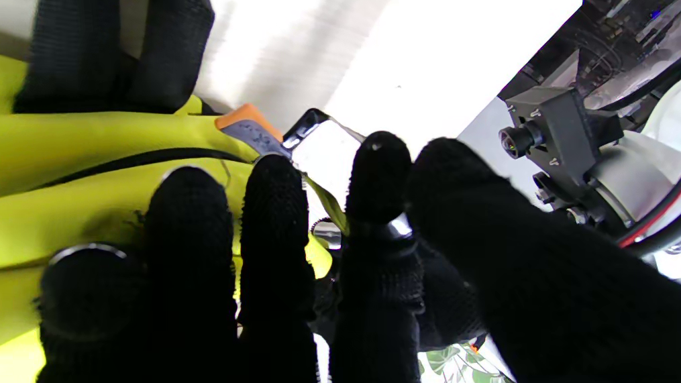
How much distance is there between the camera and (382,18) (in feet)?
0.738

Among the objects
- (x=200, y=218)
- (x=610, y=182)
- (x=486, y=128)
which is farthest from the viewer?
(x=486, y=128)

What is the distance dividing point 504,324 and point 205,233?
5.9 centimetres

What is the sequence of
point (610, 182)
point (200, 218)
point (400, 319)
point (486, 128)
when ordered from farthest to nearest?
point (486, 128), point (610, 182), point (400, 319), point (200, 218)

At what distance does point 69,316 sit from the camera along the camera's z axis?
59mm

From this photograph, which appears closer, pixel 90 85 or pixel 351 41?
pixel 90 85

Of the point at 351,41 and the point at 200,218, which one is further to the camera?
the point at 351,41

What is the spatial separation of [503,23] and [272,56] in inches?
13.28

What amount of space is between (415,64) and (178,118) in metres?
0.238

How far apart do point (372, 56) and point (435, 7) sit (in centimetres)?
6.0

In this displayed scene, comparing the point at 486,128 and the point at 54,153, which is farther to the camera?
the point at 486,128

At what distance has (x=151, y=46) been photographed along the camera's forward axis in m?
0.110

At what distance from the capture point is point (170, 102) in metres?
0.130

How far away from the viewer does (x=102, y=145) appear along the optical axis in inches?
4.15

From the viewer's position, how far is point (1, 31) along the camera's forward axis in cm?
8.6

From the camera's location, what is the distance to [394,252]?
0.106 meters

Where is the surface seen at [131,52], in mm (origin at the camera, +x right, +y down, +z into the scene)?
(-72, -48, 117)

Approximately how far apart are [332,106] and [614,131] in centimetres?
16.1

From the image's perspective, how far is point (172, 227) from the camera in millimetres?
74

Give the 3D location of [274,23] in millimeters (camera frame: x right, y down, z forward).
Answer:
(-30, -75, 159)

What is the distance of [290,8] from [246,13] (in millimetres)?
24

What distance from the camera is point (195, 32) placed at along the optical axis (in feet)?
0.394

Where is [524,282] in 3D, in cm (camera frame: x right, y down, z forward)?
(3.0, 1.5, 6.5)
